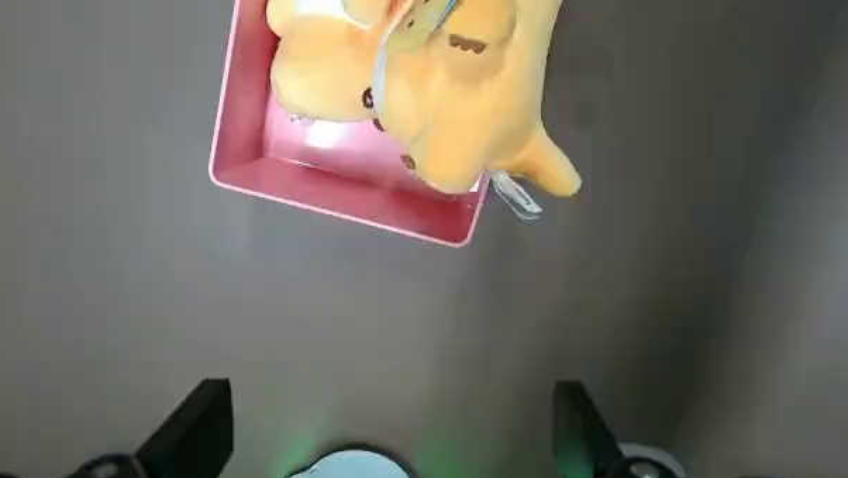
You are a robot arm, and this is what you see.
[request] from the fingertips, is the box at (343, 198) under 20 centimetres away
True or false? If something is missing from the image, reply 'n/a'.
[reply] False
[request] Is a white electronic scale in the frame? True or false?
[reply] False
